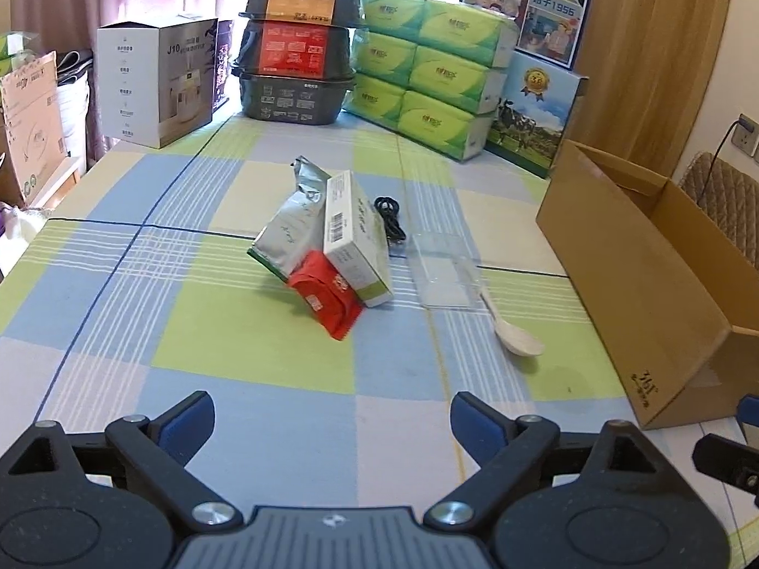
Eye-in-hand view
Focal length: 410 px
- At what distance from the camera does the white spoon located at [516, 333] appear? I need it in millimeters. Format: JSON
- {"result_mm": 337}
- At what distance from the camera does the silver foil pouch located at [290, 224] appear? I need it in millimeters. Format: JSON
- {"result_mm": 339}
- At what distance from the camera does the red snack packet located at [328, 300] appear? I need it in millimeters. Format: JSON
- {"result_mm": 316}
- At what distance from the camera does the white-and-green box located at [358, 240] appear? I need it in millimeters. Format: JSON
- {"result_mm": 317}
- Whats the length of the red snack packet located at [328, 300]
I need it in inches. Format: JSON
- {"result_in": 2.6}
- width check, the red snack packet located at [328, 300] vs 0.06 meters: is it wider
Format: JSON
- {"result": false}
